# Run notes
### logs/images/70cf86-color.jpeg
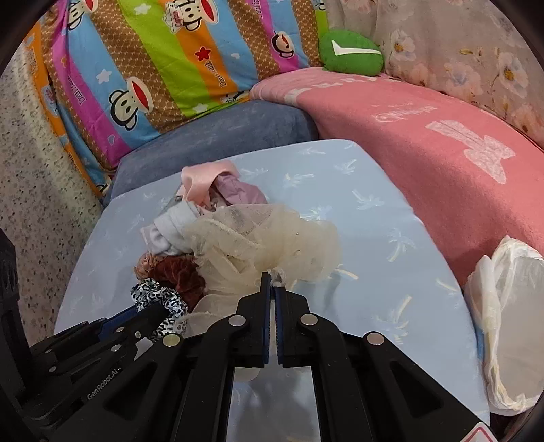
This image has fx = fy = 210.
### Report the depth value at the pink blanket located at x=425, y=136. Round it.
Roughly 30 cm

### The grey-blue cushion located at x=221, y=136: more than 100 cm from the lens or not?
No

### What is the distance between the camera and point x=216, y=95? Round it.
Roughly 78 cm

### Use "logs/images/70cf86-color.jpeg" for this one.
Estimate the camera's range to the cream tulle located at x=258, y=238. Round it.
Roughly 16 cm

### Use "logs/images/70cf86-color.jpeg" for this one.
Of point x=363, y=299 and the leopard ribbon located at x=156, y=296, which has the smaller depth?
The leopard ribbon located at x=156, y=296

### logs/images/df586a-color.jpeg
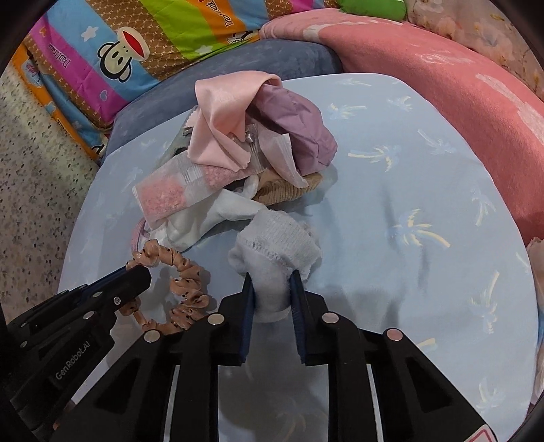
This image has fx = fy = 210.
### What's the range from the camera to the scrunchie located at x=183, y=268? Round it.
Roughly 14 cm

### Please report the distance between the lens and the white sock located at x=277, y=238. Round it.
Roughly 11 cm

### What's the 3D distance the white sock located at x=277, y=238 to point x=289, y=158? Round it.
Roughly 5 cm

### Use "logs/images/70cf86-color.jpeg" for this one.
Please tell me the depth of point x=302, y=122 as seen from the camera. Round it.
Roughly 64 cm

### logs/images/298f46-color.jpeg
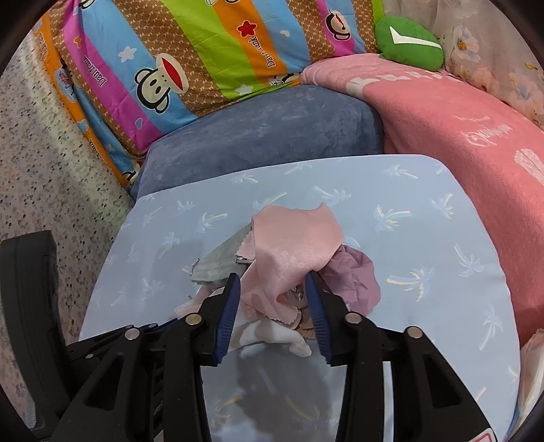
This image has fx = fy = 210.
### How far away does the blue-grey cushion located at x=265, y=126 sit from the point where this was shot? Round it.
Roughly 51 cm

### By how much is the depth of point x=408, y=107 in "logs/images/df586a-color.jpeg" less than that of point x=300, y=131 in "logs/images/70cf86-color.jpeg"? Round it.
45 cm

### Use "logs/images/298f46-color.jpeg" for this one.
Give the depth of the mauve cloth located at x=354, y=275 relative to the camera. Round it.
Roughly 12 cm

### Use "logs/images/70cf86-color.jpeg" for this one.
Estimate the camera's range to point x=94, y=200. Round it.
Roughly 65 cm

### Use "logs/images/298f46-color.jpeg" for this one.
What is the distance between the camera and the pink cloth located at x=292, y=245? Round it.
Roughly 12 cm

